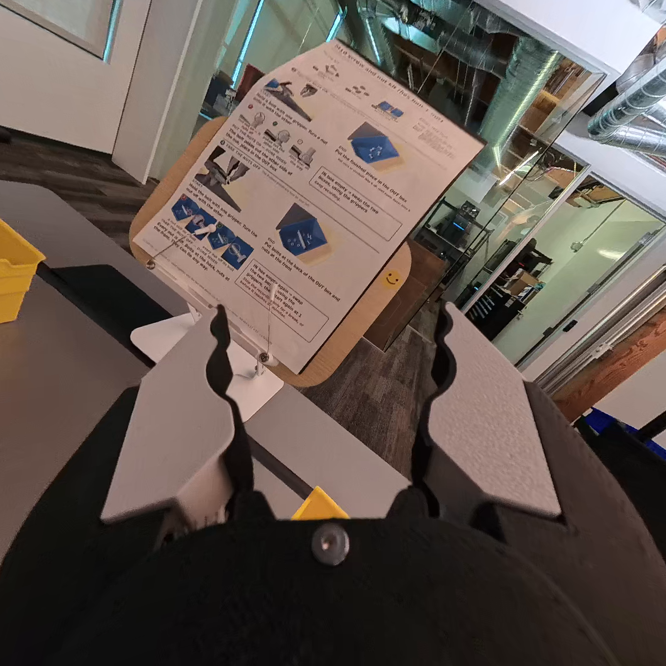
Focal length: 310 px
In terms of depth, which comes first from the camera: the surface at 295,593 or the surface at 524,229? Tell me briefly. Should be the surface at 295,593.
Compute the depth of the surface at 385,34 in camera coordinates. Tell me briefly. Approximately 4.11 m.
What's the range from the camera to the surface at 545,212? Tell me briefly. Depth: 3.48 m.
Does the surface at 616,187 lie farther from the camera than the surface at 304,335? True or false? true
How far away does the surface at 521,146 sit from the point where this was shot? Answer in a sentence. It's 4.81 m away.
